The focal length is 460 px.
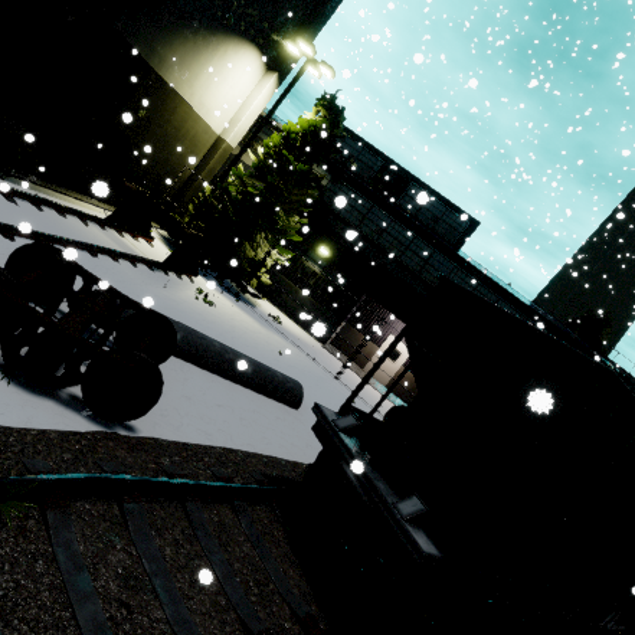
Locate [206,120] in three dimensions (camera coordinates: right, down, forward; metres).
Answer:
(-4.69, -8.43, 19.29)

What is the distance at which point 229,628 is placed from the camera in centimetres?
462

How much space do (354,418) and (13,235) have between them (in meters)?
7.50

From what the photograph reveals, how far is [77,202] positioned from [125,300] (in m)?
9.24

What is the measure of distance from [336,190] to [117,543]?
69.6ft

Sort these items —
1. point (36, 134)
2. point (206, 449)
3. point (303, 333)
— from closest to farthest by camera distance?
point (206, 449)
point (36, 134)
point (303, 333)

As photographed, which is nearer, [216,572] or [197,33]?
[216,572]

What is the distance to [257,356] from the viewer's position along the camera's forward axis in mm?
13882

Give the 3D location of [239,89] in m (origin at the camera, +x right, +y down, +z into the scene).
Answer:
(-3.38, -10.00, 19.76)

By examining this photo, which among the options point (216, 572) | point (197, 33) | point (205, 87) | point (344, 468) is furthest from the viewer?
point (205, 87)

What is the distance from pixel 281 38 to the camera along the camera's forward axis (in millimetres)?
19676

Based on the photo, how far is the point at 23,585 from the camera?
3.67 meters

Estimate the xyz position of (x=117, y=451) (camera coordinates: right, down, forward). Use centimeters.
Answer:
(-247, 164, 581)

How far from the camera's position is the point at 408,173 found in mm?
25854

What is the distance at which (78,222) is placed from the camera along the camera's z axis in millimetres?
12962

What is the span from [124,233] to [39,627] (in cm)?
1363

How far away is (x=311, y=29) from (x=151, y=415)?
19.7 meters

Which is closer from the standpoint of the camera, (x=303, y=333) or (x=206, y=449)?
(x=206, y=449)

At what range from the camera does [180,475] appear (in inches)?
234

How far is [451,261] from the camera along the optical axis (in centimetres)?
2270

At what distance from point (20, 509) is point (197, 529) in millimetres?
2053

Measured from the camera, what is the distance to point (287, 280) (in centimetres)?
2400

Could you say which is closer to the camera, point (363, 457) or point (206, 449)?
point (363, 457)
